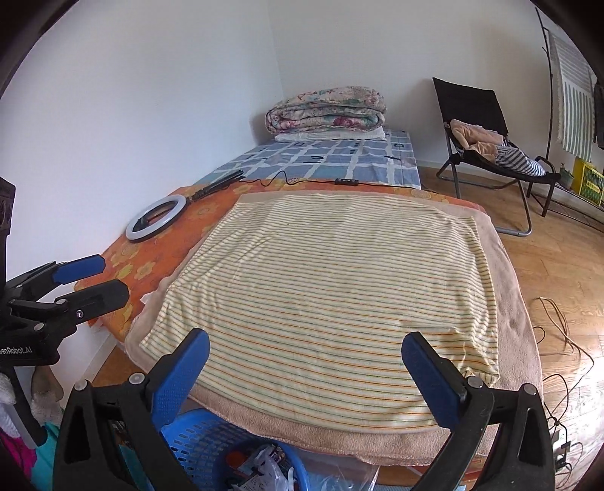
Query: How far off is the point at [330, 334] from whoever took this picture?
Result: Approx. 0.288 m.
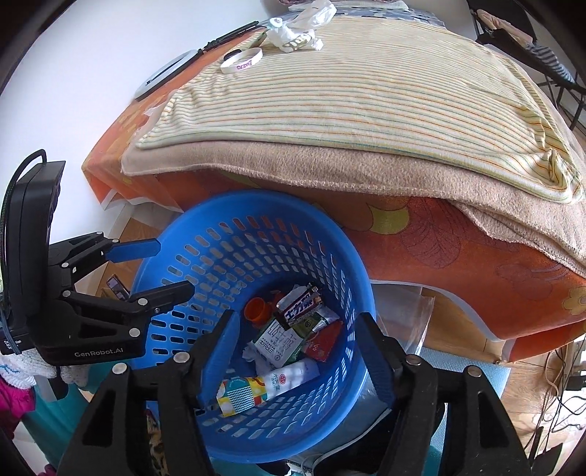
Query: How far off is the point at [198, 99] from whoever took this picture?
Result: Approx. 0.216 m.
